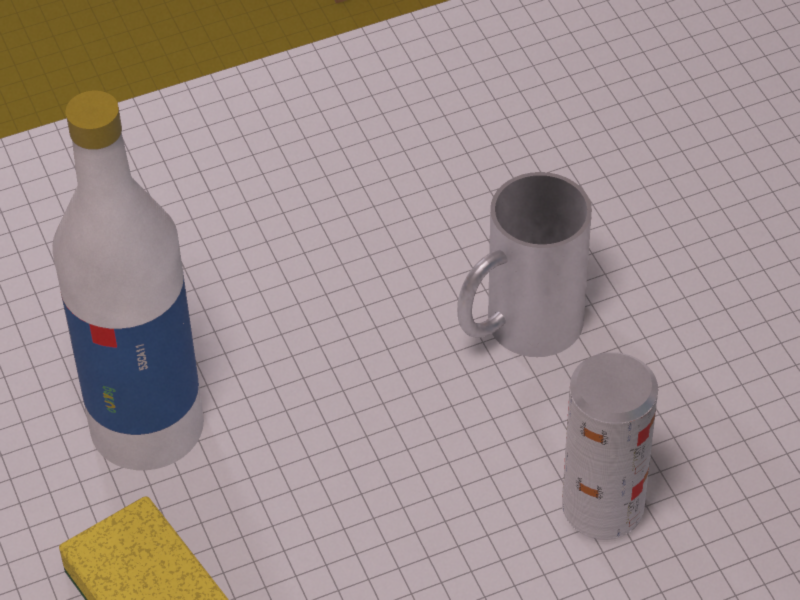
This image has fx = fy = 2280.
sensor-to-bottle seen at <125, 301> distance - 1.4 meters
depth reading for the mug seen at <529, 273> - 1.5 meters
camera distance difference point <497, 27> vs the can seen at <608, 444> - 0.4 meters
point <485, 162>/point <134, 525> farther from lens - point <485, 162>
point <504, 293> z distance from camera - 1.5 meters
